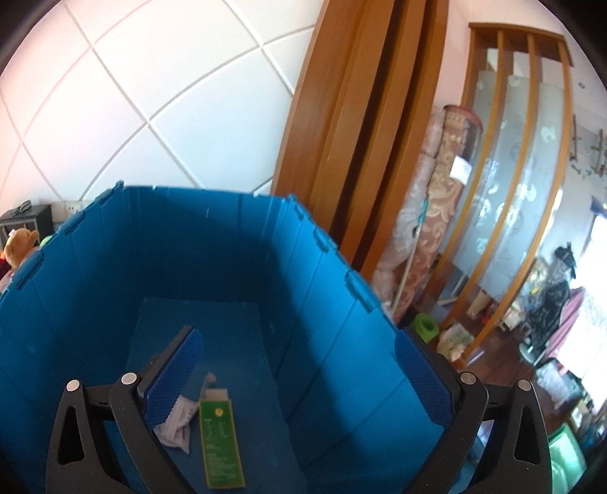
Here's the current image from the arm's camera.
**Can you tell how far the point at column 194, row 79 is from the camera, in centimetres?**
48.5 centimetres.

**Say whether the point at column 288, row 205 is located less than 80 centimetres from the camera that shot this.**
Yes.

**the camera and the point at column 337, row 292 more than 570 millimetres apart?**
No.

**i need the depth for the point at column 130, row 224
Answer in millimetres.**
409 millimetres.

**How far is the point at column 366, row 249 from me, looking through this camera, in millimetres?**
877 millimetres.

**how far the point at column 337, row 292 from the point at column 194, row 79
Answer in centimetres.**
69.5 centimetres.

